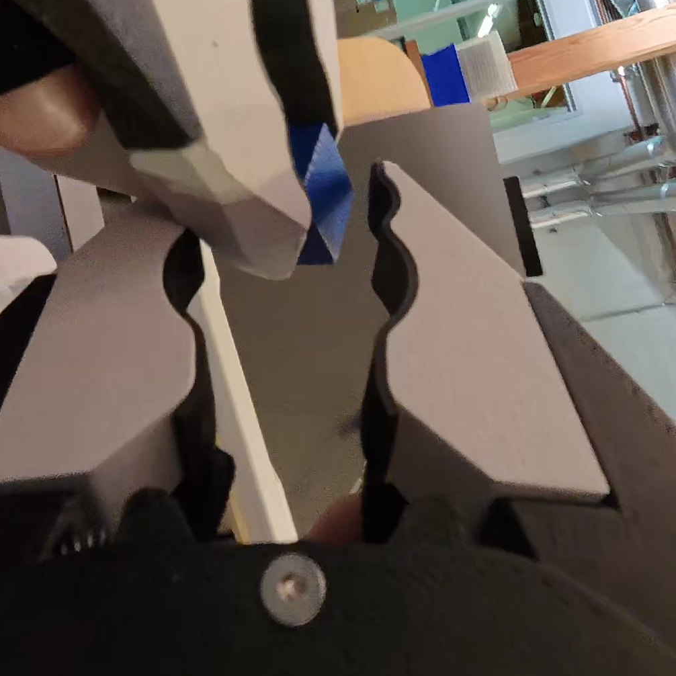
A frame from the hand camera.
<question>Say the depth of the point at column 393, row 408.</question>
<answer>around 76 millimetres</answer>
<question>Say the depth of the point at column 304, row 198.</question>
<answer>around 109 millimetres</answer>
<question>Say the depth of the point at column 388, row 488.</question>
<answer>around 100 millimetres</answer>
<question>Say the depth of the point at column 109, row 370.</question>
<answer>around 76 millimetres</answer>
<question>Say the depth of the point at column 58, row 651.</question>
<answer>around 51 millimetres</answer>
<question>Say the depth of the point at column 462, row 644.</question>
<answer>around 55 millimetres</answer>
